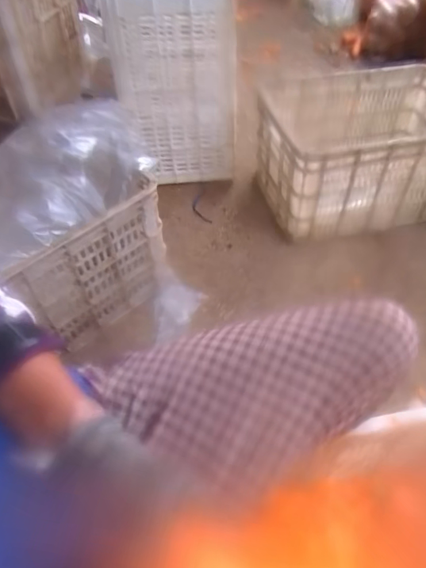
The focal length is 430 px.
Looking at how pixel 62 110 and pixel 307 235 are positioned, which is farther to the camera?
pixel 307 235

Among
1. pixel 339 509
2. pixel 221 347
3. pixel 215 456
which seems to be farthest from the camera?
pixel 339 509

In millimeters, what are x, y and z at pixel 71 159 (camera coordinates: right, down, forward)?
(-261, -231, 811)

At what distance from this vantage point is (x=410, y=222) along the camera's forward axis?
118.9cm

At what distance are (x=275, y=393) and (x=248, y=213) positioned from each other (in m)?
0.92

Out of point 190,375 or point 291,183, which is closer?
point 190,375

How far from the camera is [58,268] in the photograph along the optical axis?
0.82m

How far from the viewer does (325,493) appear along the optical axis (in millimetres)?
590

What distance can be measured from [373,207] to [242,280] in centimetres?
37.8

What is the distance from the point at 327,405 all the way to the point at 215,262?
2.426ft

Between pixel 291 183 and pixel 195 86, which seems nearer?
pixel 291 183

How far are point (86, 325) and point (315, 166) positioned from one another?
0.61 metres

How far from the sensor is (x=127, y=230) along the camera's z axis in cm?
84.6

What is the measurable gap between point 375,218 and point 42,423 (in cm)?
97.9

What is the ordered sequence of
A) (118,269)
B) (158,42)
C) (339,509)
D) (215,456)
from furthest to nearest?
1. (158,42)
2. (118,269)
3. (339,509)
4. (215,456)

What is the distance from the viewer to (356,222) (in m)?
1.11

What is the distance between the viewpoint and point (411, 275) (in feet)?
3.65

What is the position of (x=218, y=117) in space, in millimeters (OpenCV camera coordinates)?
(15, -462, 1189)

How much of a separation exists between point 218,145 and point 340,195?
42.1 centimetres

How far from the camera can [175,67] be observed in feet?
3.56

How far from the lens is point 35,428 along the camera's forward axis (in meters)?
0.31

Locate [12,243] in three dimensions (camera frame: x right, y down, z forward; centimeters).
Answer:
(-31.7, -6.5, 70.2)

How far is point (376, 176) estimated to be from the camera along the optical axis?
1000 millimetres
